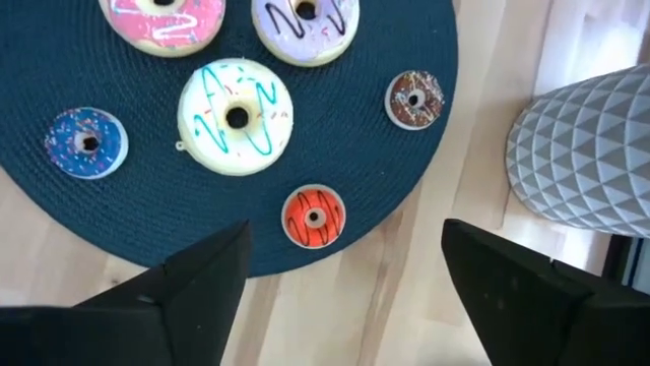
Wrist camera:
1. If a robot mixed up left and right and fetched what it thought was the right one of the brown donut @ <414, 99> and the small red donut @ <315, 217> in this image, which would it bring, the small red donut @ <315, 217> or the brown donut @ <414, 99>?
the small red donut
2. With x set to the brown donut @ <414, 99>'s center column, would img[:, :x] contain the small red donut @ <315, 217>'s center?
yes
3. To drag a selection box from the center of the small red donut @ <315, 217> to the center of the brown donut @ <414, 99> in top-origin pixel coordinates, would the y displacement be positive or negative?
negative
